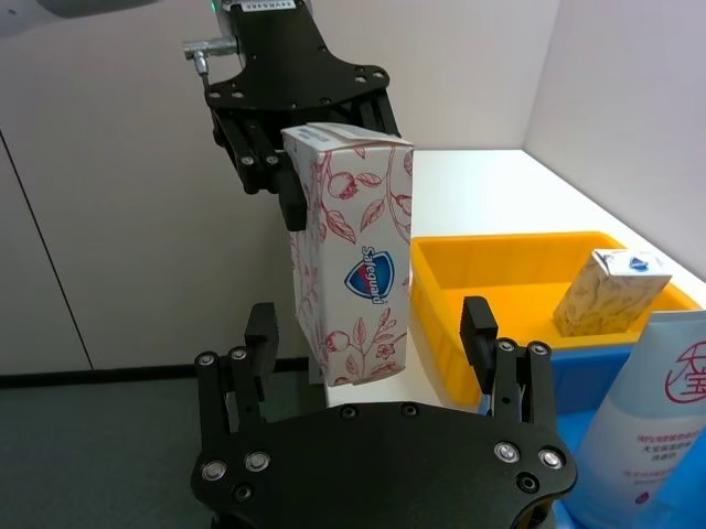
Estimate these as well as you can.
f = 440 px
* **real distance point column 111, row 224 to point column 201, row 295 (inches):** 9.8
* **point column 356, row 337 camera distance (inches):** 7.2
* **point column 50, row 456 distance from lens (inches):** 37.9
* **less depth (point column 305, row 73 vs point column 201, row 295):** point column 305, row 73
